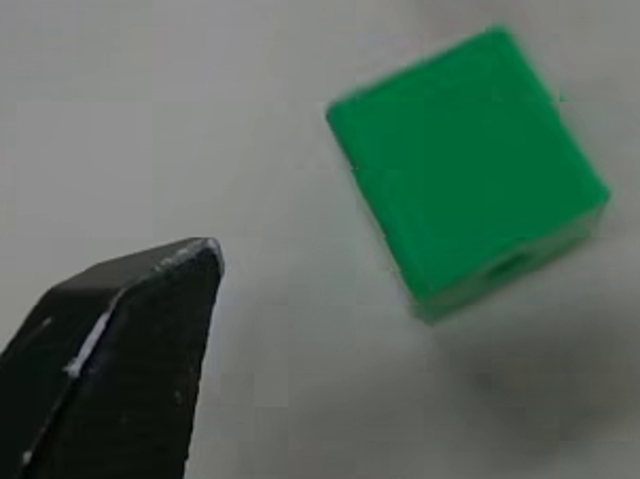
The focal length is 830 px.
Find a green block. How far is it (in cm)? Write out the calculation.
Position in the image: (477, 183)
Opposite edges: (374, 215), (564, 126)
Apparent size = √((564 − 374)² + (215 − 126)²) = 210 px
Actual size ≈ 2.8 cm
Distance = focal length × actual size ÷ apparent size = 830 × 2.8 ÷ 210 = 11.1 cm
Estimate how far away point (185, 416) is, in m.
0.09
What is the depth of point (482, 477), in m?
0.12
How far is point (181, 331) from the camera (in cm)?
8.8
